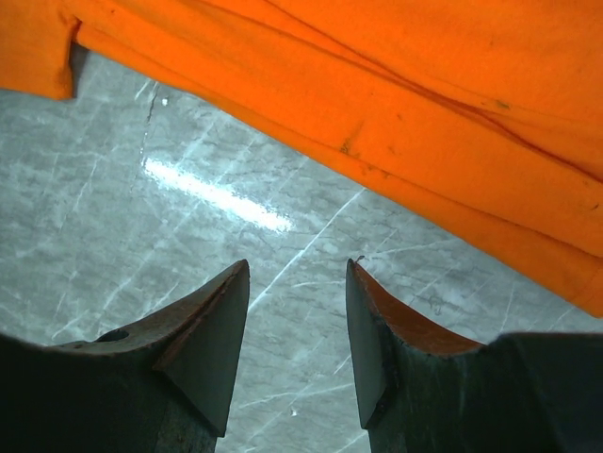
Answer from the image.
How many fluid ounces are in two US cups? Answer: There are 16 US fluid ounces in two US cups.
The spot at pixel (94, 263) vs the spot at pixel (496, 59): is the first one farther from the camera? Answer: Yep.
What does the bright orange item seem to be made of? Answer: It seems to be made of soft fabric.
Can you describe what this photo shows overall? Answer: A piece of orange fabric lies in folds across a scuffed grey surface, with a few dark marks on the fabric. Two dark gripper fingers reach in from the bottom edge, and a bright light reflects off the surface.
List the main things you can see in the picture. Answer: Orange cloth, scratched grey surface, two dark gripper fingers
